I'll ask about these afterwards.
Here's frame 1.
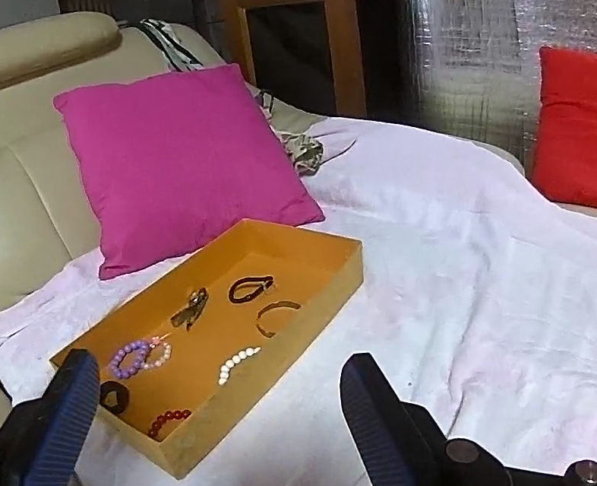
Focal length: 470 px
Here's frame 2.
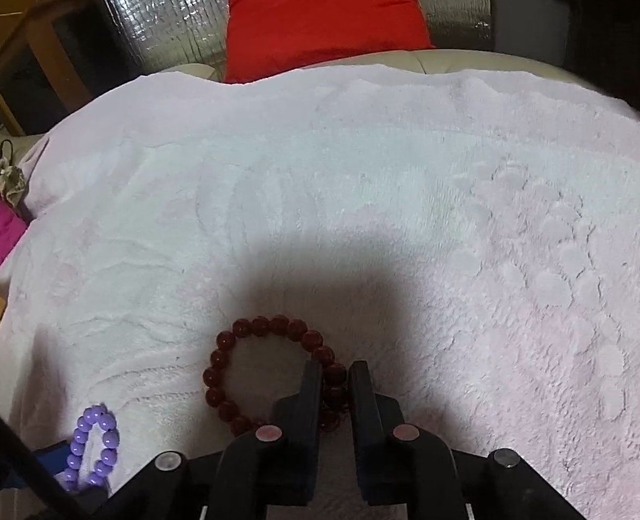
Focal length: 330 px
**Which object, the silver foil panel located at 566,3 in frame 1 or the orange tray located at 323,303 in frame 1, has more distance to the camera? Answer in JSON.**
{"answer": "silver foil panel"}

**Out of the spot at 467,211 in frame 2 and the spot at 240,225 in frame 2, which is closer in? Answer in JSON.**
{"answer": "spot at 467,211 in frame 2"}

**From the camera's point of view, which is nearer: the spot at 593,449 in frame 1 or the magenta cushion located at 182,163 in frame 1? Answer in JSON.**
{"answer": "spot at 593,449 in frame 1"}

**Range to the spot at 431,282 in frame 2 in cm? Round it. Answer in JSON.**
{"answer_cm": 15}

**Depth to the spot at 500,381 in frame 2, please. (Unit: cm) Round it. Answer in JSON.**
{"answer_cm": 11}

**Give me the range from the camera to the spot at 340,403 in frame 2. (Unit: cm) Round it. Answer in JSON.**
{"answer_cm": 12}

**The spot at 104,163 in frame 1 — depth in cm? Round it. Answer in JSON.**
{"answer_cm": 72}

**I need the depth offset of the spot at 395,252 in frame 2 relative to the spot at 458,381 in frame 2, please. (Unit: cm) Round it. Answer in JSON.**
{"answer_cm": 4}

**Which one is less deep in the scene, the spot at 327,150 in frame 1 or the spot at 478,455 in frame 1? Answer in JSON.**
{"answer": "spot at 478,455 in frame 1"}

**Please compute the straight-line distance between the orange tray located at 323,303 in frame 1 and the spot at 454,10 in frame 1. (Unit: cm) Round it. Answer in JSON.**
{"answer_cm": 94}

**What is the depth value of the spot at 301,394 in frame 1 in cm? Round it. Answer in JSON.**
{"answer_cm": 47}

